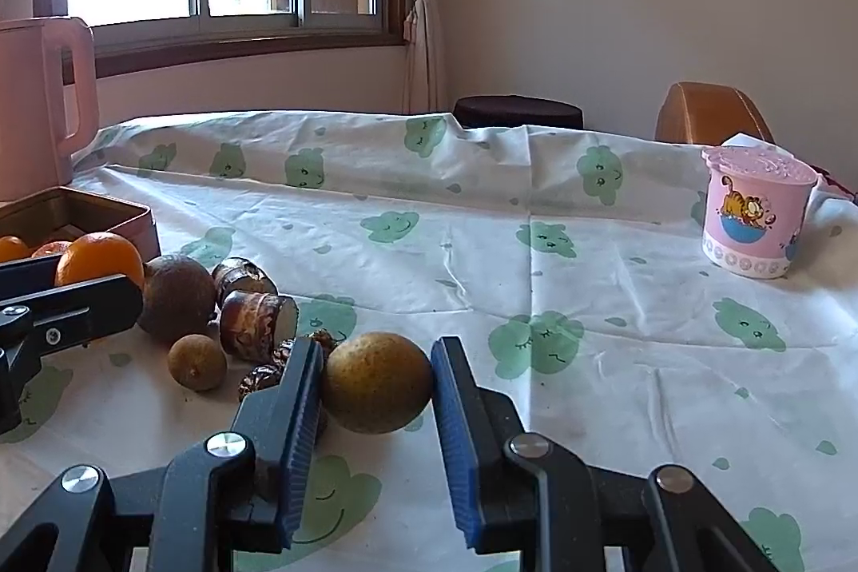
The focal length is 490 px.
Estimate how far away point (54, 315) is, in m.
0.12
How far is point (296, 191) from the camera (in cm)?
46.2
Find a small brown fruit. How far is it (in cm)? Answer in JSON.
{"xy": [196, 363], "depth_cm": 20.1}
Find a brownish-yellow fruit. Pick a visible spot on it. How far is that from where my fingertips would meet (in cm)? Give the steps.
Where the fingertips would meet: at (375, 359), depth ~ 12.9 cm
Brownish-yellow fruit: at (376, 382), depth ~ 10.5 cm
Ahead = object depth - fingertip depth = 10.5 - 12.9 = -2.4 cm
Right of the fingertips ~ 0.0 cm
Down from the fingertips ~ -0.2 cm
Straight-line distance = sqrt(ahead**2 + right**2 + down**2) = sqrt((-2.4)**2 + 0.0**2 + (-0.2)**2) = 2.4 cm
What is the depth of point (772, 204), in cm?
26.7
